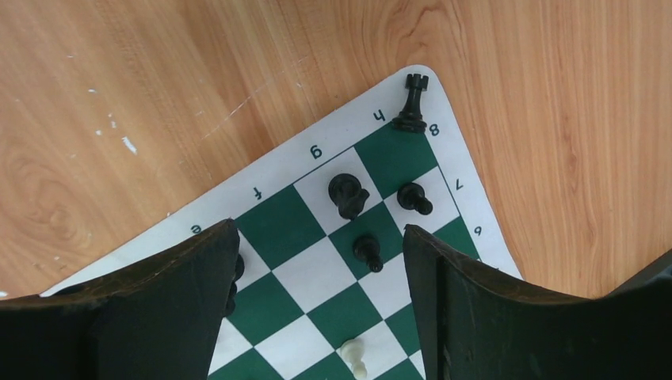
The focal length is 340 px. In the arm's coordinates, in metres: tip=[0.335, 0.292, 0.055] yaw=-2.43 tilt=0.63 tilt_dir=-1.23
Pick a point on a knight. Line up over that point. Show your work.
Knight: pixel (349, 194)
Spot straight below the gripper: (305, 203)
Gap right in the image: about 0.020 m
Gap up in the image: about 0.008 m
Image right, in the arm's axes = (cos(yaw), sin(yaw)) = (cos(-2.43), sin(-2.43)) = (-0.757, -0.653)
Image up, in the arm's axes = (-sin(yaw), cos(yaw)) = (0.653, -0.757)
Move = gap right * image right + gap up * image up = 0.020 * (-0.757, -0.653) + 0.008 * (0.653, -0.757) = (-0.010, -0.019) m
Target = tip + move = (0.335, 0.292) + (-0.010, -0.019) = (0.325, 0.273) m
Distance to move = sqrt((-0.010)^2 + (-0.019)^2) = 0.021 m
Already lined up (within 0.02 m)? 0.021 >= 0.02, so no
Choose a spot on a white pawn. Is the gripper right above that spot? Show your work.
White pawn: pixel (357, 356)
Spot straight below the gripper: (305, 203)
Gap right in the image: about 0.029 m
Gap up in the image: about -0.108 m
Image right, in the arm's axes = (cos(yaw), sin(yaw)) = (cos(-2.43), sin(-2.43)) = (-0.757, -0.653)
Image up, in the arm's axes = (-sin(yaw), cos(yaw)) = (0.653, -0.757)
Move = gap right * image right + gap up * image up = 0.029 * (-0.757, -0.653) + (-0.108) * (0.653, -0.757) = (-0.092, 0.063) m
Target = tip + move = (0.335, 0.292) + (-0.092, 0.063) = (0.243, 0.355) m
Distance to move = sqrt((-0.092)^2 + 0.063^2) = 0.112 m
Lined up (within 0.02 m)? 0.112 >= 0.02, so no
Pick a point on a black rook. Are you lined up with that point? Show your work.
Black rook: pixel (412, 103)
Spot straight below the gripper: (305, 203)
Gap right in the image: about 0.054 m
Gap up in the image: about 0.051 m
Image right, in the arm's axes = (cos(yaw), sin(yaw)) = (cos(-2.43), sin(-2.43)) = (-0.757, -0.653)
Image up, in the arm's axes = (-sin(yaw), cos(yaw)) = (0.653, -0.757)
Move = gap right * image right + gap up * image up = 0.054 * (-0.757, -0.653) + 0.051 * (0.653, -0.757) = (-0.008, -0.074) m
Target = tip + move = (0.335, 0.292) + (-0.008, -0.074) = (0.327, 0.218) m
Distance to move = sqrt((-0.008)^2 + (-0.074)^2) = 0.074 m
Lined up (within 0.02 m)? 0.074 >= 0.02, so no
